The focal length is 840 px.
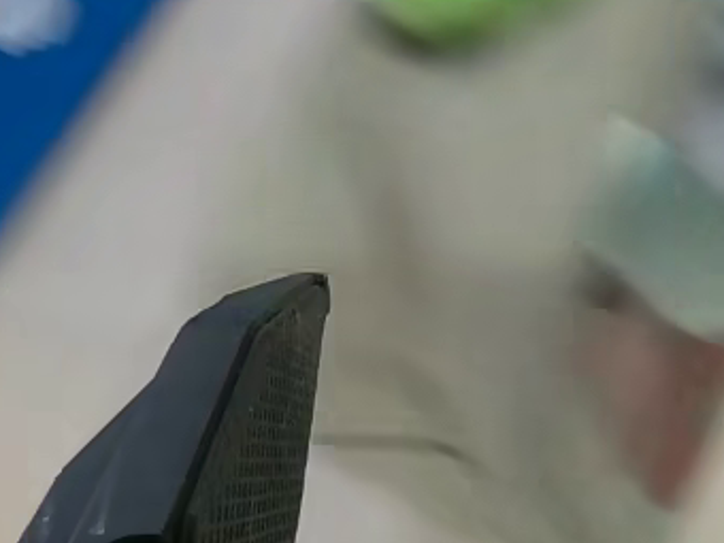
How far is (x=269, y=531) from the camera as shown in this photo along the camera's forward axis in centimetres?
7.9

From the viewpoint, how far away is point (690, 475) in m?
0.223

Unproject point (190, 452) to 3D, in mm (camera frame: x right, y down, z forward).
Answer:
(-13, 14, 67)

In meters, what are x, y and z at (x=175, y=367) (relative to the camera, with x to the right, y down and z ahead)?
(-0.016, 0.008, 0.077)

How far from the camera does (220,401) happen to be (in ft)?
0.234

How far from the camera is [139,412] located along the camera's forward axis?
0.238 feet

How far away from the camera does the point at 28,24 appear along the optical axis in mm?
387

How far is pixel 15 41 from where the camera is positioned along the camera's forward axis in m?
0.384

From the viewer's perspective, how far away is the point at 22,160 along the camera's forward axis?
1.321 ft

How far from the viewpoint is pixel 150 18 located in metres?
0.442

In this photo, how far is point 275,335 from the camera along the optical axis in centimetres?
8.6

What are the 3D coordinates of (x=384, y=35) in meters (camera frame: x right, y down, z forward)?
(0.004, -0.044, 0.157)
